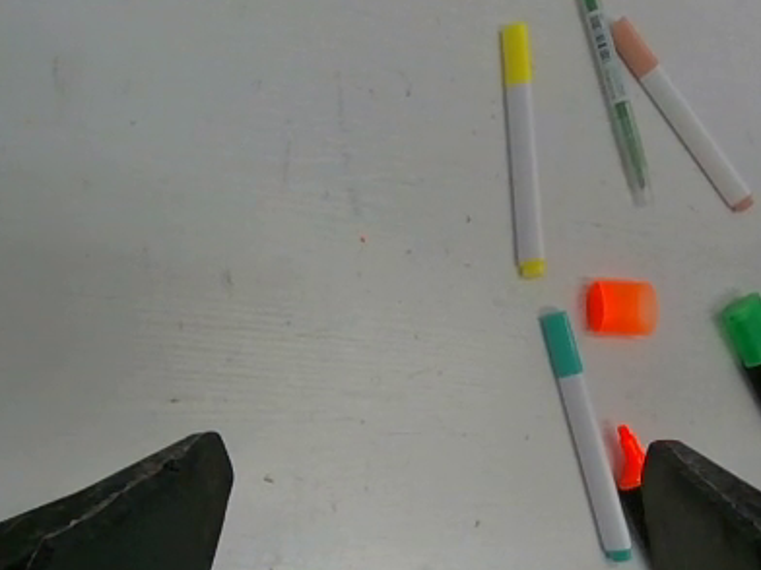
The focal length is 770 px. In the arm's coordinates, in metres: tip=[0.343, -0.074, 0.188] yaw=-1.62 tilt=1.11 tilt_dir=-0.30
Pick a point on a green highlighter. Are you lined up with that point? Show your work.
Green highlighter: at (748, 322)
Spot straight below the gripper: (254, 473)
Gap right in the picture ≈ 0.247 m
Gap up in the picture ≈ 0.082 m
Picture right, in the arm's axes = (cos(yaw), sin(yaw)) = (cos(-1.62), sin(-1.62)) = (-0.049, -0.999)
Picture up, in the arm's axes = (-sin(yaw), cos(yaw)) = (0.999, -0.049)
Move = gap right × picture right + gap up × picture up = 0.247 × (-0.049, -0.999) + 0.082 × (0.999, -0.049) = (0.070, -0.251) m
New position = tip + move = (0.343, -0.074) + (0.070, -0.251) = (0.413, -0.325) m
Distance to move = √(0.070² + (-0.251)²) = 0.261 m
Lined up (within 0.02 m)? 0.261 ≥ 0.02, so no
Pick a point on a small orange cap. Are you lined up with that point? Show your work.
Small orange cap: at (622, 309)
Spot straight below the gripper: (254, 473)
Gap right in the picture ≈ 0.168 m
Gap up in the picture ≈ 0.081 m
Picture right, in the arm's axes = (cos(yaw), sin(yaw)) = (cos(-1.62), sin(-1.62)) = (-0.049, -0.999)
Picture up, in the arm's axes = (-sin(yaw), cos(yaw)) = (0.999, -0.049)
Move = gap right × picture right + gap up × picture up = 0.168 × (-0.049, -0.999) + 0.081 × (0.999, -0.049) = (0.073, -0.172) m
New position = tip + move = (0.343, -0.074) + (0.073, -0.172) = (0.416, -0.246) m
Distance to move = √(0.073² + (-0.172)²) = 0.187 m
Lined up (within 0.02 m)? 0.187 ≥ 0.02, so no
